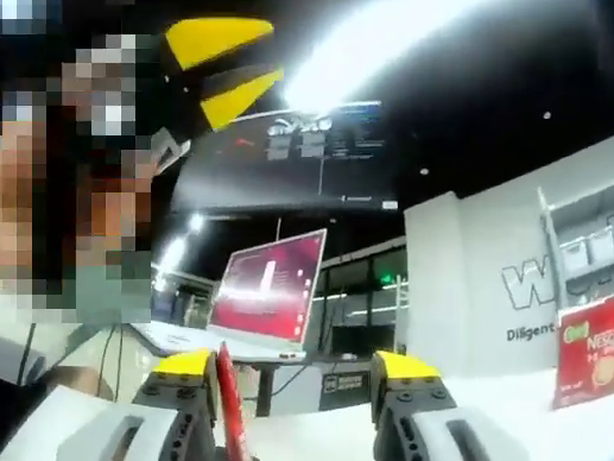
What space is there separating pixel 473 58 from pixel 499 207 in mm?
1638

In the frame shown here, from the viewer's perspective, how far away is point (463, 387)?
0.579 meters

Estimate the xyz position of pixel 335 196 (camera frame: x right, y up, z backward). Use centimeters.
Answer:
(6.2, 7.3, -53.6)

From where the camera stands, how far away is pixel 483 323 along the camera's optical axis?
1934mm

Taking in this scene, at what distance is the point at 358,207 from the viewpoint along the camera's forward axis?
516mm

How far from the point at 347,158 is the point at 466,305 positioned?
7.474 ft

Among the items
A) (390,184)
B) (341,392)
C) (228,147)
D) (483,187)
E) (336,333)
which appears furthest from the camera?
(336,333)

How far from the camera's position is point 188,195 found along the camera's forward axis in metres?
0.644

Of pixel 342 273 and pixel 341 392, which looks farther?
pixel 342 273

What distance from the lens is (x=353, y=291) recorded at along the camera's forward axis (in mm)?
3927

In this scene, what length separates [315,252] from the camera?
1.625ft

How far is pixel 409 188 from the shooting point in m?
2.732

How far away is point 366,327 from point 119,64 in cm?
372.6

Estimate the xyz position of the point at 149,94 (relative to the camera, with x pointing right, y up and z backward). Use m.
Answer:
(-0.069, 0.061, -0.083)

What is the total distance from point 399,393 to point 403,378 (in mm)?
10

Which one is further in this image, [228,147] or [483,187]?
[483,187]

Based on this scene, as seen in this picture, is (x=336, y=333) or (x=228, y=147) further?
(x=336, y=333)

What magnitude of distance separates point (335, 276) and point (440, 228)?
222.3cm

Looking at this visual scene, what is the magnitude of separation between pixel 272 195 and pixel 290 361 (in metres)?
0.365

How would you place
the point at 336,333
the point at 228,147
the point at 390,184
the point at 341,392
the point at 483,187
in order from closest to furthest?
the point at 390,184 < the point at 228,147 < the point at 341,392 < the point at 483,187 < the point at 336,333

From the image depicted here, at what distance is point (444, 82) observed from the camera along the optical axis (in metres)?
1.554

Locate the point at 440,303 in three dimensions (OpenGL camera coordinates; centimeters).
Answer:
(136.2, -73.5, -222.9)

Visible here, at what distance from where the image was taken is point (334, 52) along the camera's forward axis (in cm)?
134.3
